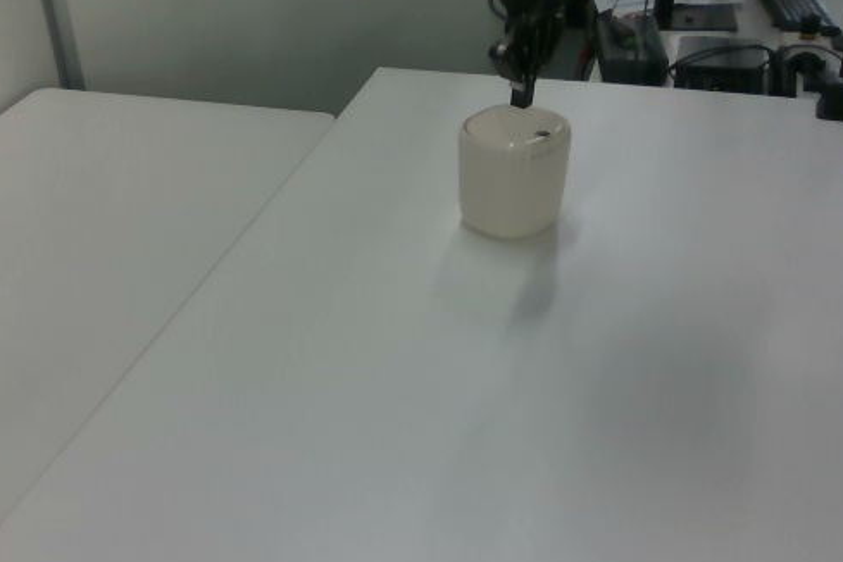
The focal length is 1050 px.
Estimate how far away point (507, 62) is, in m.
1.166
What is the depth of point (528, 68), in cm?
120.5
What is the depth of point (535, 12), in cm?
114.2
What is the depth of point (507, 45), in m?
1.162
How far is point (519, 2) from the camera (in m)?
1.140
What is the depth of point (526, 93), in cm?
123.4
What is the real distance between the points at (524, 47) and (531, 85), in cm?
6.6
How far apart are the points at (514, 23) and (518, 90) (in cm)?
9.4
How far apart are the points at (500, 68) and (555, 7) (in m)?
0.088
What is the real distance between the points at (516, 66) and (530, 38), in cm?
3.4
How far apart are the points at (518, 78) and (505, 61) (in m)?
0.039
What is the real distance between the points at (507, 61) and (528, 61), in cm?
4.7
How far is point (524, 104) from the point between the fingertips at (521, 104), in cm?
1.4
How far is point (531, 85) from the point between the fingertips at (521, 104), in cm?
2.8
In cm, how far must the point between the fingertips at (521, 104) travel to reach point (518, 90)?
3.0
